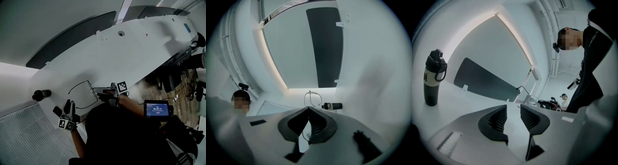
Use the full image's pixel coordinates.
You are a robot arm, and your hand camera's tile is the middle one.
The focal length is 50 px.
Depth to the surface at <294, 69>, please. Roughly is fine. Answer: Around 69cm.
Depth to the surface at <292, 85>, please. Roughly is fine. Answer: Around 94cm.
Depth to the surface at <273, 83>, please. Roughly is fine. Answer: Around 80cm.
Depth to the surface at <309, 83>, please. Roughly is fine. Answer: Around 82cm.
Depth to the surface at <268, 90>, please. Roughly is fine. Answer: Around 108cm.
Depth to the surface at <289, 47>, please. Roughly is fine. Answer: Around 49cm.
